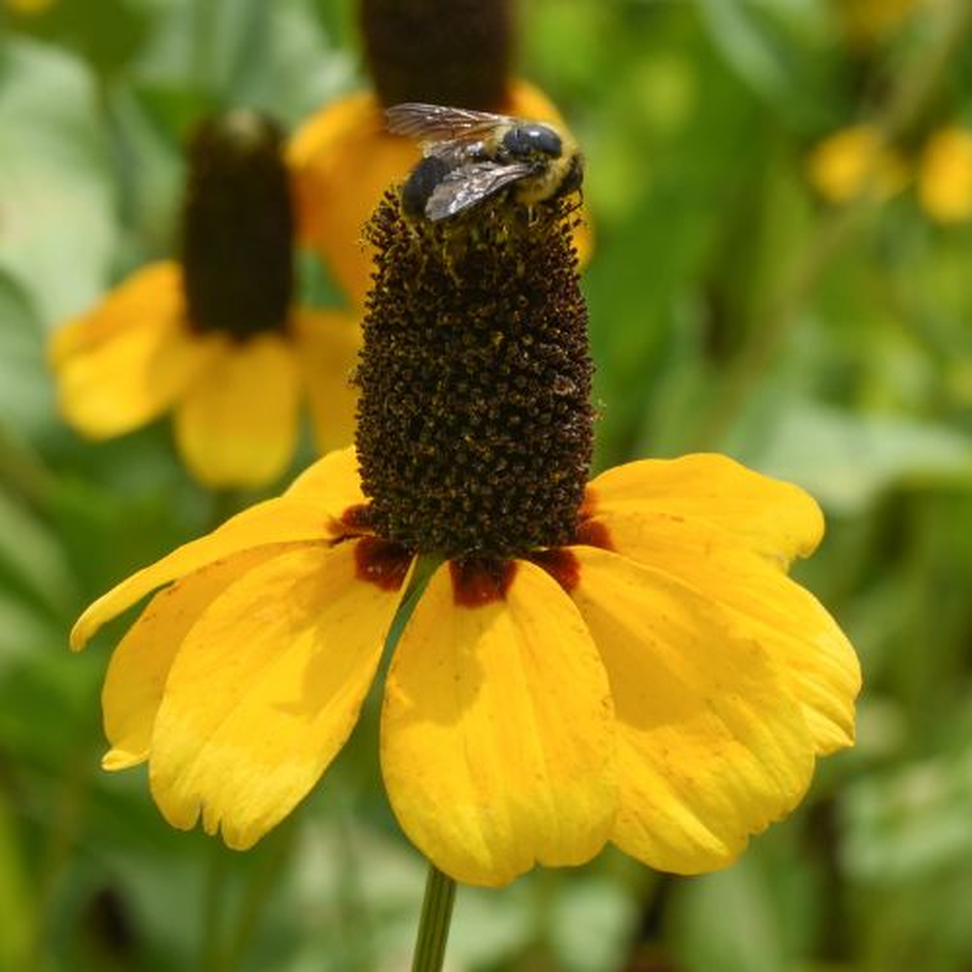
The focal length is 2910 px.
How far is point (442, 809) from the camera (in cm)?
17.8
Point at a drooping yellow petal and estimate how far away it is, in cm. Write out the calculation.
Location: (498, 733)
Opposite edges: (506, 881), (518, 562)
Span in the image = √((518 − 506)² + (881 − 562)²) = 319 px
Physical span ≈ 2.0 cm
Depth = focal length × physical span / span in the image = 2910 × 2.0 / 319 = 18.2 cm
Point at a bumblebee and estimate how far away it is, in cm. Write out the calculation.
Location: (483, 160)
Opposite edges: (389, 131), (582, 166)
Span in the image = √((582 − 389)² + (166 − 131)²) = 196 px
Physical span ≈ 1.3 cm
Depth = focal length × physical span / span in the image = 2910 × 1.3 / 196 = 19.3 cm
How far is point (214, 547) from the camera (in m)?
0.193
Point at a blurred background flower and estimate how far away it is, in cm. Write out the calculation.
Location: (218, 325)
Opposite edges: (191, 469), (257, 115)
Span in the image = √((257 − 191)² + (469 − 115)²) = 360 px
Physical span ≈ 3.6 cm
Depth = focal length × physical span / span in the image = 2910 × 3.6 / 360 = 29.1 cm
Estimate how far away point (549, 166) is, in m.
0.198
